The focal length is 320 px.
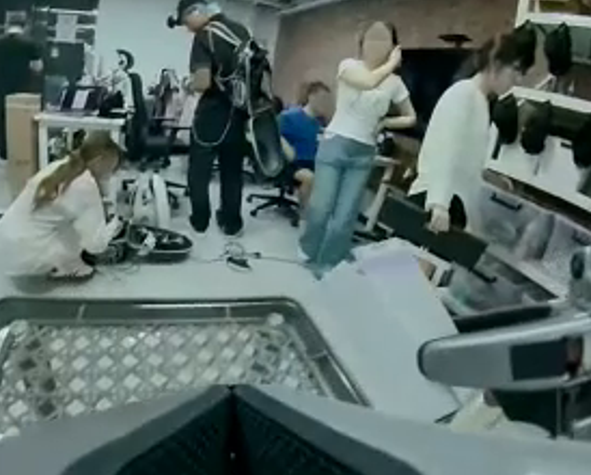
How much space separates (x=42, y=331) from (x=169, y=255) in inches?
55.40

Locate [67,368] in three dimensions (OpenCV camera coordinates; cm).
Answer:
(-32.8, 20.5, 38.9)

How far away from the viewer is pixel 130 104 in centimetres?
241.3

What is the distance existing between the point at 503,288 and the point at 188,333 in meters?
1.704

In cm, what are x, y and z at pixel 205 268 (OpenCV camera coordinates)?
(-51.4, 18.8, 183.3)

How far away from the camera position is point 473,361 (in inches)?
6.79

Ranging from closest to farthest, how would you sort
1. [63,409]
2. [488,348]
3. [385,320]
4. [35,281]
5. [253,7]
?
[488,348], [385,320], [63,409], [35,281], [253,7]

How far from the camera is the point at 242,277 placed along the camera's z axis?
1.874 m

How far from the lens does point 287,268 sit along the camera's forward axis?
6.895 feet

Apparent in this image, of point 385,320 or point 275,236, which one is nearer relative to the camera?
point 385,320

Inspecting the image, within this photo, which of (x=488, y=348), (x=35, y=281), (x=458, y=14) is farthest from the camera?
(x=458, y=14)

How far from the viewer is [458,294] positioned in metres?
1.903

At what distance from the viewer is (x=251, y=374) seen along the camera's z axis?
51.4 cm

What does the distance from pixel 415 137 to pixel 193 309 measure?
217.8 cm

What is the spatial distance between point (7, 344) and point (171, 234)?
1566 millimetres

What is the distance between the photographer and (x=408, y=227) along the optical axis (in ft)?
4.709

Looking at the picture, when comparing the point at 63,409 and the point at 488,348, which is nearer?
the point at 488,348

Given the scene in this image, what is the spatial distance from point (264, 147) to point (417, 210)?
96.2 cm

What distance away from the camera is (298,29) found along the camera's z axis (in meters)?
3.945

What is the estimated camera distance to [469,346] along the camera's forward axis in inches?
6.96

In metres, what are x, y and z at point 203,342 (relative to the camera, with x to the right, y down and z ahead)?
(-0.155, 0.187, 0.540)

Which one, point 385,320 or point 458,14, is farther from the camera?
point 458,14

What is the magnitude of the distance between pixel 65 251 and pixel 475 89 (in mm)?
1957
